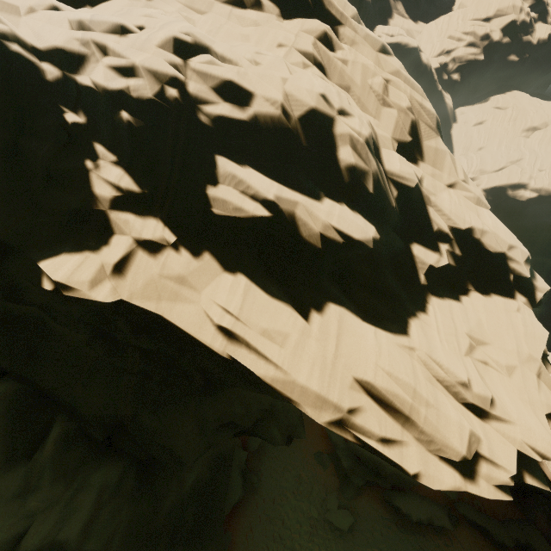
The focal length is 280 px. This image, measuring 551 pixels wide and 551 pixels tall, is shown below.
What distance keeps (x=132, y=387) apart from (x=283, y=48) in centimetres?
1463

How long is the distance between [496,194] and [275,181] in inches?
2111

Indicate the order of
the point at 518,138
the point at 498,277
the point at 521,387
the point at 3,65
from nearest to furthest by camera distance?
the point at 3,65
the point at 521,387
the point at 498,277
the point at 518,138

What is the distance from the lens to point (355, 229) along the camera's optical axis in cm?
871

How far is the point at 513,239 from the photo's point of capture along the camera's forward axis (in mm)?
12484

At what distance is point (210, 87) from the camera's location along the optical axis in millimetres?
8391

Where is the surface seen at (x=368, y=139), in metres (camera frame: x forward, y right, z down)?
(9.56, 3.21, -4.71)

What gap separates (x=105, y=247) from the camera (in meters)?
8.19

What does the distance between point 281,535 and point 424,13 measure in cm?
8703

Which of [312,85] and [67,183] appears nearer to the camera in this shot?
[67,183]

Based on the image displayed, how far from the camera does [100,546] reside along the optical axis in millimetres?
8672

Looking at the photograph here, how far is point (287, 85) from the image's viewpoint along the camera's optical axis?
341 inches

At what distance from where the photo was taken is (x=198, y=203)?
344 inches

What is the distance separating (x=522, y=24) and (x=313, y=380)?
258 ft

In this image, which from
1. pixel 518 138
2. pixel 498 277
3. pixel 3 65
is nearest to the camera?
pixel 3 65

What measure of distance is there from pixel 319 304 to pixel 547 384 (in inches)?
401

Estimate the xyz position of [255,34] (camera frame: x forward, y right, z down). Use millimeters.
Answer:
(11164, -820, -9786)

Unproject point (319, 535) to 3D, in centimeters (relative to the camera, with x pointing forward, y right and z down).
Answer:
(1706, 275, 1613)

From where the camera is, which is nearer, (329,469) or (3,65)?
(3,65)

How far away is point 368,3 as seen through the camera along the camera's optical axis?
49.1 metres

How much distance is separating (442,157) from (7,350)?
19807 millimetres

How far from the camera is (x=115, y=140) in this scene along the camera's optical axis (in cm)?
880

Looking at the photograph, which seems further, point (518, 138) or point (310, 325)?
point (518, 138)
